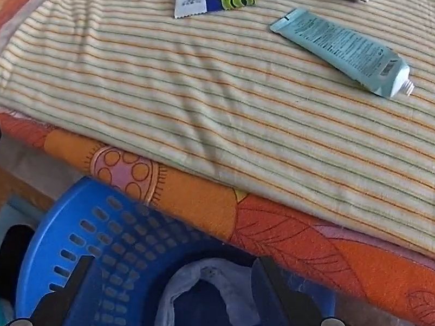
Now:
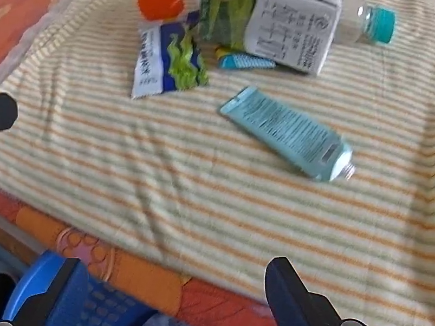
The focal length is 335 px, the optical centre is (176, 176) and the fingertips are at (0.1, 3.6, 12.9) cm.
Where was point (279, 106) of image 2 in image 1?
[331, 25]
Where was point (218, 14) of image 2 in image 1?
out of view
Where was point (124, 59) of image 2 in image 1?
out of view
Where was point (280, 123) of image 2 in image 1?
[335, 39]
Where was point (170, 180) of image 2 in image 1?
[220, 93]
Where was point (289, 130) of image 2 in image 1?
[344, 46]
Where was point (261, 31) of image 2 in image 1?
out of view
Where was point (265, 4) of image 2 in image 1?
out of view
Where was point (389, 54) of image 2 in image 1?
out of view
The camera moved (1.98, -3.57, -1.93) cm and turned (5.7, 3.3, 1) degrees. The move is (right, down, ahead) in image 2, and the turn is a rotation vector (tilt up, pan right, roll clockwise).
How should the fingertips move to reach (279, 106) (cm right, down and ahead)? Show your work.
Same point in image 1: (331, 25)
Lens distortion: too large to triangulate
Depth by eye ≈ 23.1 cm
Right of the camera ≈ 7.4 cm
Down from the camera ≈ -5.1 cm
From the fingertips = (right, down, depth) - fingertips = (7.4, -5.1, 23.1) - (0.1, 3.6, 12.9) = (7.3, -8.7, 10.2) cm
Would the fingertips close on that exact spot? no
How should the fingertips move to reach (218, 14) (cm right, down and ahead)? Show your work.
Same point in image 1: out of view, so can't triangulate
Depth by eye ≈ 23.6 cm
Right of the camera ≈ 3.2 cm
Down from the camera ≈ -12.5 cm
From the fingertips = (right, down, depth) - fingertips = (3.2, -12.5, 23.6) - (0.1, 3.6, 12.9) = (3.1, -16.1, 10.7) cm
Would the fingertips close on that exact spot? no
